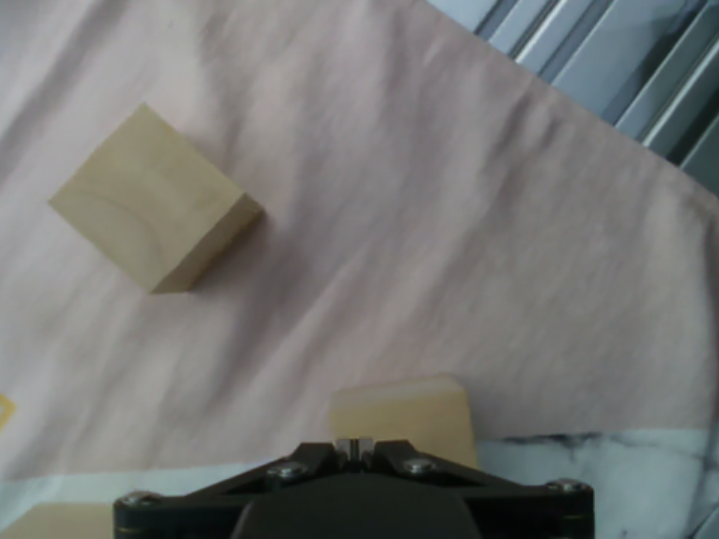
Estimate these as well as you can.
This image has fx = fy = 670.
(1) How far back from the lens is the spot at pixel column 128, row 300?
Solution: The spot at pixel column 128, row 300 sits about 338 millimeters away.
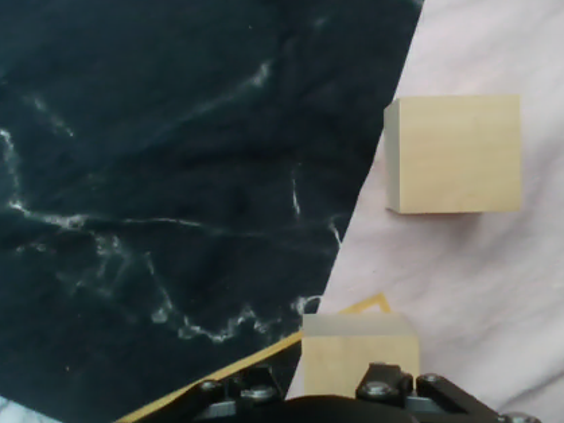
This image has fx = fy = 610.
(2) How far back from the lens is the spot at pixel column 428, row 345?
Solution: The spot at pixel column 428, row 345 sits about 291 millimeters away.
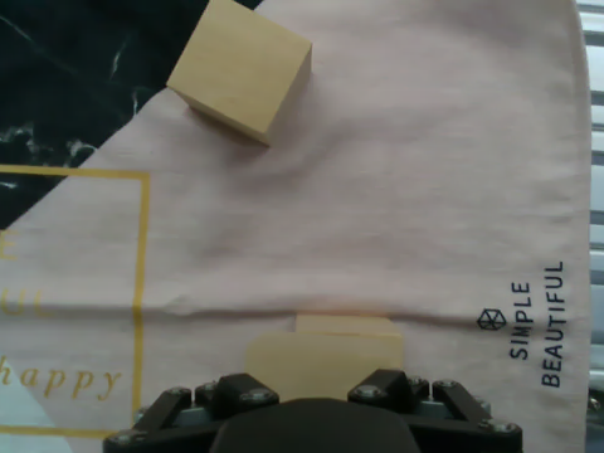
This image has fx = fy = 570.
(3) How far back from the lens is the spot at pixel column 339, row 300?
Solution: The spot at pixel column 339, row 300 sits about 369 millimeters away.
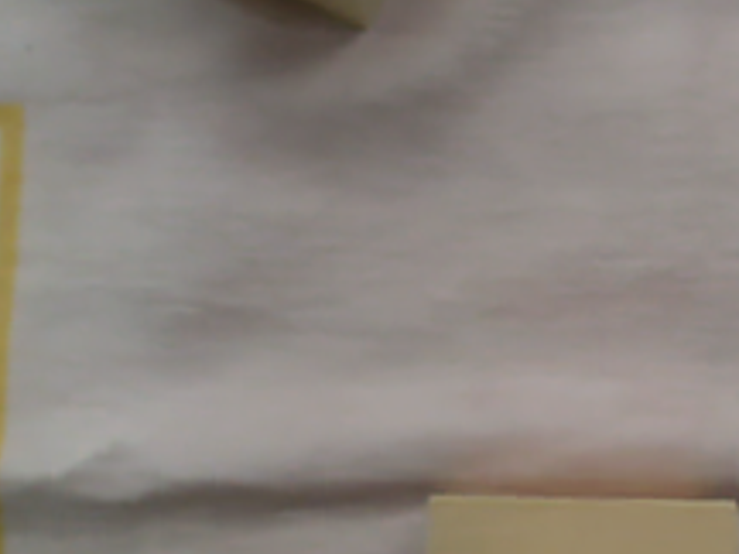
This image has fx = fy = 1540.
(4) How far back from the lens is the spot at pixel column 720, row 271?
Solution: The spot at pixel column 720, row 271 sits about 354 millimeters away.
